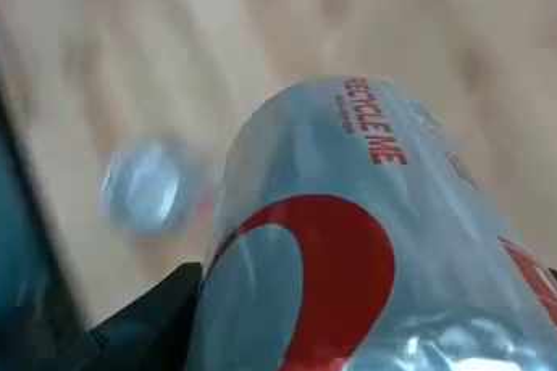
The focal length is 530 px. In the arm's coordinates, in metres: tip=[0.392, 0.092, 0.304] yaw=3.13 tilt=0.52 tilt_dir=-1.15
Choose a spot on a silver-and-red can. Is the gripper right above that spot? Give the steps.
Silver-and-red can: at (375, 347)
Where the gripper would land: (389, 294)
Gap right in the picture ≈ 0.005 m (as if seen from straight overhead; perspective puts the point's pixel left of the landing spot)
Gap up in the picture ≈ -0.003 m
Picture right, in the arm's axes = (cos(yaw), sin(yaw)) = (cos(3.13), sin(3.13)) = (-1.000, 0.012)
Picture up, in the arm's axes = (-sin(yaw), cos(yaw)) = (-0.012, -1.000)
Move = gap right · picture right + gap up · picture up = 0.005 · (-1.000, 0.012) + (-0.003) · (-0.012, -1.000) = (-0.005, 0.003) m
Goal = tip + move = (0.392, 0.092) + (-0.005, 0.003) = (0.387, 0.095) m
Length of the move = √((-0.005)² + 0.003²) = 0.006 m
Lined up (within 0.02 m)? 0.006 < 0.02, so yes
